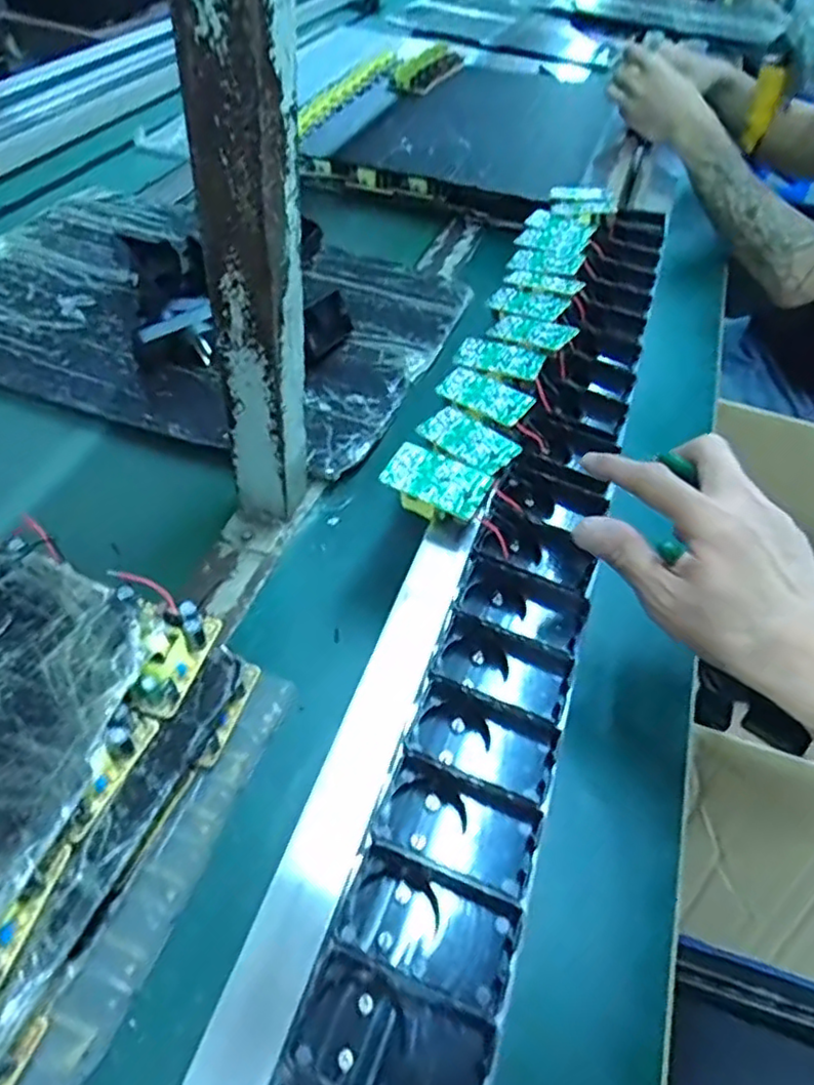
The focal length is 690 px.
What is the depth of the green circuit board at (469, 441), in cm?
46.1
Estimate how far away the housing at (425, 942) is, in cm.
29.1
